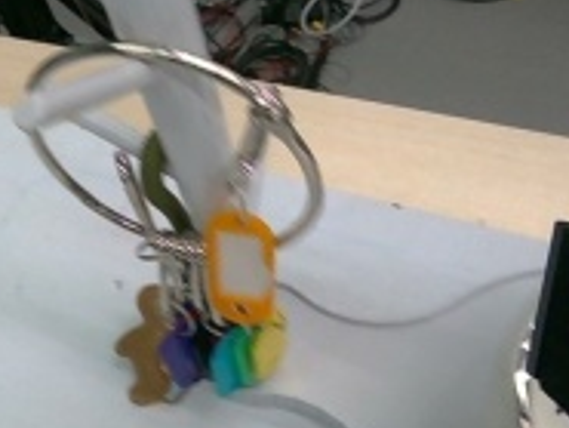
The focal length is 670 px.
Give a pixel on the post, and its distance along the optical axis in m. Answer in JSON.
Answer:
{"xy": [143, 4], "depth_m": 0.149}

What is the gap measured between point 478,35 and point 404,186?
1030mm

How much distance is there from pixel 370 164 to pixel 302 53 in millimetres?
971

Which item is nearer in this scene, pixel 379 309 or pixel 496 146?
pixel 379 309

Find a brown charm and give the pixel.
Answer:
(152, 349)

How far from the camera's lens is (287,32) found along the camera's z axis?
1369mm

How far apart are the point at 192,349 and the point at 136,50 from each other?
14.2 cm

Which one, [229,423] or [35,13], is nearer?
[229,423]

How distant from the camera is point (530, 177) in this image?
38.2cm

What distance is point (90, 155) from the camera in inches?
15.81

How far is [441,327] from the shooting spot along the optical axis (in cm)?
30.6

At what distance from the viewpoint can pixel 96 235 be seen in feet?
1.20

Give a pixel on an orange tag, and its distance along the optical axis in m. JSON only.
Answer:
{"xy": [238, 269], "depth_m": 0.215}

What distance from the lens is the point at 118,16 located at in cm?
15.5

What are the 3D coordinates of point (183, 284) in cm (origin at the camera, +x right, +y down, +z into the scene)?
(-3.7, 2.6, 24.0)

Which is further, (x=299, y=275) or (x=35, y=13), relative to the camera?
(x=35, y=13)

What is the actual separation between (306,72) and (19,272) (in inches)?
39.74

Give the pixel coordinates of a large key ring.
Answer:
(176,143)

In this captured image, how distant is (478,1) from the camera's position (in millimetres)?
1379

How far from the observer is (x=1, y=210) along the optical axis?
38.5cm

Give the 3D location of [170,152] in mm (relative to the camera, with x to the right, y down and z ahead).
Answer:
(-34, -18, 194)

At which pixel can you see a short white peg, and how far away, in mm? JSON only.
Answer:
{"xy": [84, 93], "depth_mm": 132}
